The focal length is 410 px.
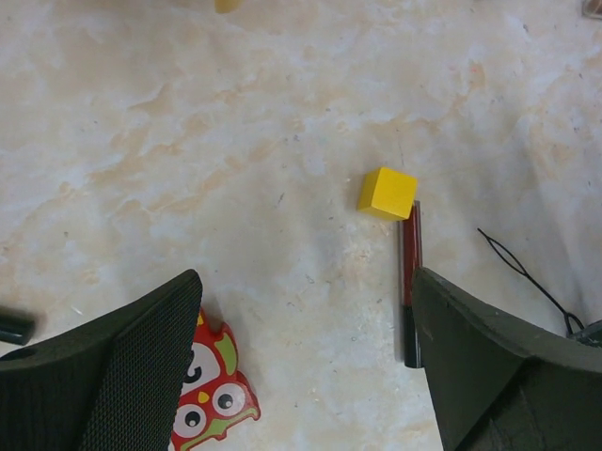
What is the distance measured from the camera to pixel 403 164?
0.267 meters

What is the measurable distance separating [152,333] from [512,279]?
0.254m

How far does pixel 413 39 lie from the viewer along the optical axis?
273 mm

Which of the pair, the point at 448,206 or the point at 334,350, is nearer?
the point at 334,350

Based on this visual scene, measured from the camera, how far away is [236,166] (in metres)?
0.245

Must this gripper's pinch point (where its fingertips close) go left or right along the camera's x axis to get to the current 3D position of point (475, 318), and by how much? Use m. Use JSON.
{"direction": "right", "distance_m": 0.040}

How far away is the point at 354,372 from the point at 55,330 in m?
0.174

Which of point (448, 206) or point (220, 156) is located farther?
point (448, 206)

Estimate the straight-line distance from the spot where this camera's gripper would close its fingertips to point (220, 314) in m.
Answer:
0.107

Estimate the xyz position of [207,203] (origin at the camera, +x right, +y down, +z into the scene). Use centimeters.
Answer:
(-5.5, -1.3, 24.1)

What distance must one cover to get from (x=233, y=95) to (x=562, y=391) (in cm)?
22.9

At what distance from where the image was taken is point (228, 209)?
243 millimetres

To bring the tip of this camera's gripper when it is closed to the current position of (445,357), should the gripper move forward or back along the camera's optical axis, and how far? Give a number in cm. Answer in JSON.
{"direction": "back", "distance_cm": 3.8}

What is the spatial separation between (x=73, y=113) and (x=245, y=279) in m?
0.136

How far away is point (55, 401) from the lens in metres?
0.063

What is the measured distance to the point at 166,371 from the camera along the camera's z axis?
0.112 metres

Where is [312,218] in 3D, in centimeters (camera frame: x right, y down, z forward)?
(0.7, -0.4, 25.3)

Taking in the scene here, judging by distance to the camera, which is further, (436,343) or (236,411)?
(236,411)

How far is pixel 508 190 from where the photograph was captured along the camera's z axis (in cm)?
28.2

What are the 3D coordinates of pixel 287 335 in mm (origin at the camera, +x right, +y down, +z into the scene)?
(-8, 67, 246)

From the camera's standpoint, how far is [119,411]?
0.085 meters

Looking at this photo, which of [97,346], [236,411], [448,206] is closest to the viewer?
[97,346]

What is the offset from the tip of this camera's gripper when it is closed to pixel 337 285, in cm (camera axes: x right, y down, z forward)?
(2.1, 1.8, 10.4)

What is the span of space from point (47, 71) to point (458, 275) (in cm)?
27.9

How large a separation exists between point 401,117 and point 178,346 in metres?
0.209

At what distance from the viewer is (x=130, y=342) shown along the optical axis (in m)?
0.090

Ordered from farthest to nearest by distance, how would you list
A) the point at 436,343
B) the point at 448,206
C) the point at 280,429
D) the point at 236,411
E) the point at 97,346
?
the point at 448,206 → the point at 280,429 → the point at 236,411 → the point at 436,343 → the point at 97,346
